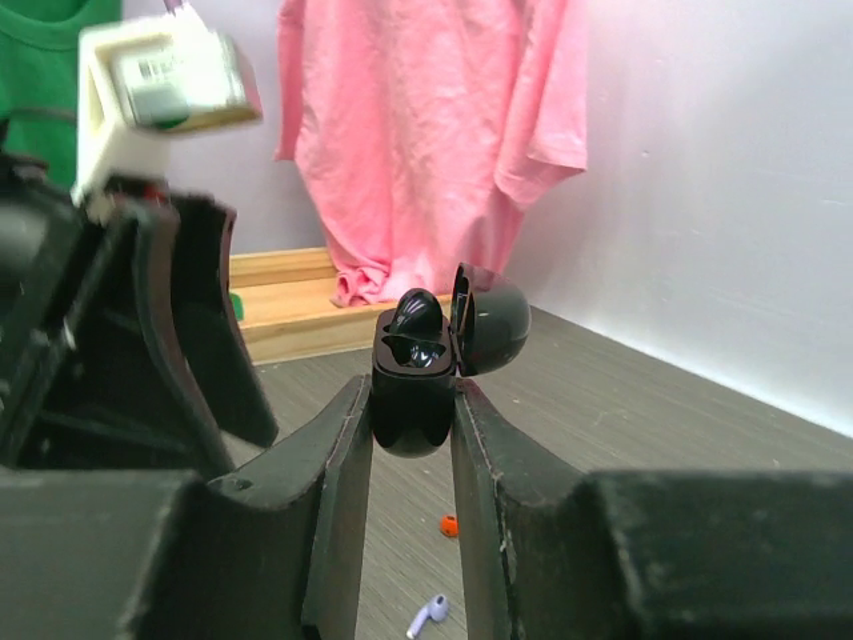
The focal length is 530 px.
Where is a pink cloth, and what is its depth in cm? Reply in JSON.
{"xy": [433, 119], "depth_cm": 61.4}
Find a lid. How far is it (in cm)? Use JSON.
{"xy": [489, 310], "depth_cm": 12.2}
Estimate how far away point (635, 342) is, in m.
0.697
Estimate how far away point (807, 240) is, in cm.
53.2
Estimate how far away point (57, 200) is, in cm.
19.0
